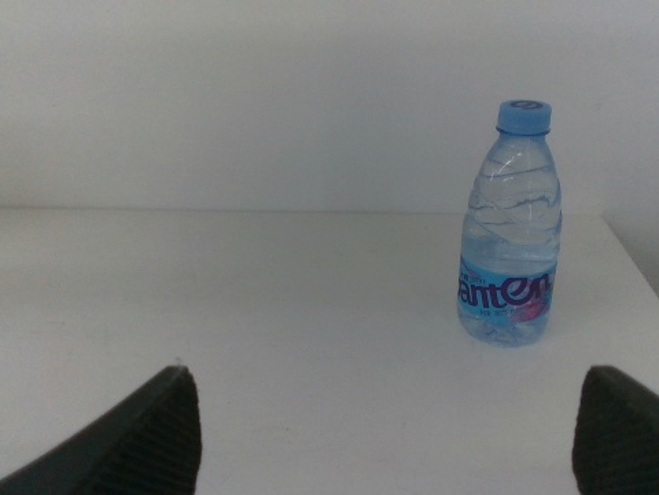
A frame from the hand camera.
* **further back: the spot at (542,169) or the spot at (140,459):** the spot at (542,169)
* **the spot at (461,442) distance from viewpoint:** 366 millimetres
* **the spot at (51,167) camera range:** 664 millimetres
